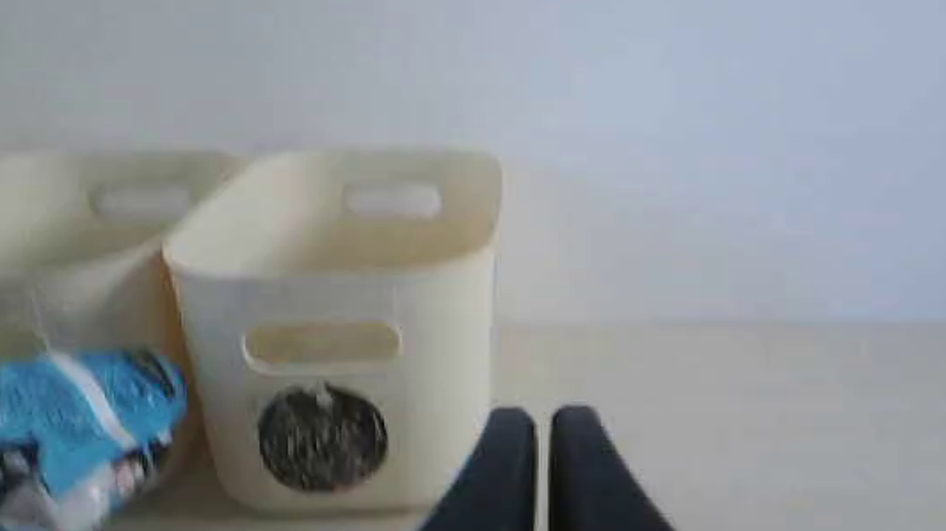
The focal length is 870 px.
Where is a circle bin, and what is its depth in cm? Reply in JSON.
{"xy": [338, 322], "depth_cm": 44.1}
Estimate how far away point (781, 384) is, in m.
0.629
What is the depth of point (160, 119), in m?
0.649
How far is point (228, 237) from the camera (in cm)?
55.9
